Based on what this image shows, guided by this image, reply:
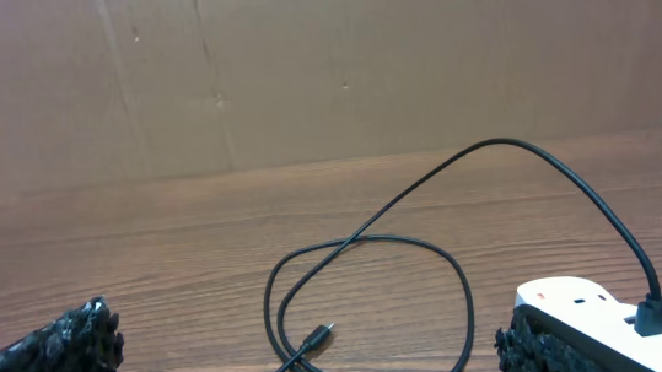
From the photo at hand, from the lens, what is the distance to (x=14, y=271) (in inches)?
18.00

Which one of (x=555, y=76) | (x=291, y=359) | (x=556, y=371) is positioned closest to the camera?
(x=556, y=371)

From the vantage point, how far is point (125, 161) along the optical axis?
642 millimetres

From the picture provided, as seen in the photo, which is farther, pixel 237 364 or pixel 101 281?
pixel 101 281

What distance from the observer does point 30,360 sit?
0.07 m

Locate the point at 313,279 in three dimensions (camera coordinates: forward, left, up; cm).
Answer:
(39.1, 1.7, -9.1)

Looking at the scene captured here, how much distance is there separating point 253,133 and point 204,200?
0.437ft

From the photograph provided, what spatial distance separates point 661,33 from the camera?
56.2 cm

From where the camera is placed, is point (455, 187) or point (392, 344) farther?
point (455, 187)

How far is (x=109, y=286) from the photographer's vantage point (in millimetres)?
414

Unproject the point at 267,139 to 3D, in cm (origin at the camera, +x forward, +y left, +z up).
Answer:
(62.7, 10.1, 7.4)

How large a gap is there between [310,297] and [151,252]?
0.710 ft

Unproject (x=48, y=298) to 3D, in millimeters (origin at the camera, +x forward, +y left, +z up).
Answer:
(406, 296, -118)

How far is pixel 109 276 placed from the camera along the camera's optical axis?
1.408 ft

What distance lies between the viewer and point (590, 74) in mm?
585

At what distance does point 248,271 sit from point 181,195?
24.0 centimetres

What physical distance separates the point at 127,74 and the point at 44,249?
0.27 metres

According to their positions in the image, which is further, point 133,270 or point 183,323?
point 133,270

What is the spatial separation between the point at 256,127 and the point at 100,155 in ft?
0.88

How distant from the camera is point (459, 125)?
618 millimetres

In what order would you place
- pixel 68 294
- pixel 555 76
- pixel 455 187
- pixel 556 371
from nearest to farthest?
pixel 556 371 → pixel 68 294 → pixel 455 187 → pixel 555 76

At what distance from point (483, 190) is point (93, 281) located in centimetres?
46.6

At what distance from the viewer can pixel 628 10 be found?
1.797ft
